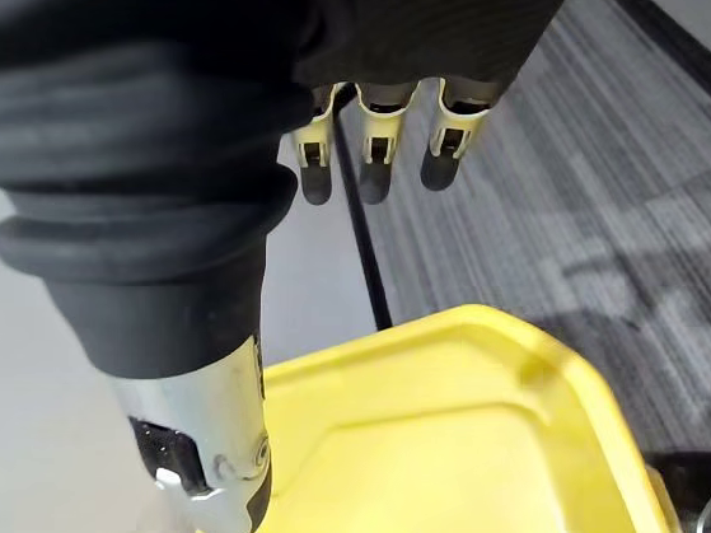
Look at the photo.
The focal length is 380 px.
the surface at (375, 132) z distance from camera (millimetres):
149
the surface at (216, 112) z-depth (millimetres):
40
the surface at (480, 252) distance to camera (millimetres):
683
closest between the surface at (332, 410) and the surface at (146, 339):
surface at (146, 339)
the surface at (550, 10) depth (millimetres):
69
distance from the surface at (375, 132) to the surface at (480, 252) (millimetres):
573
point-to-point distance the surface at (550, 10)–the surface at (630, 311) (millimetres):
565
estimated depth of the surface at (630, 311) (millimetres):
522
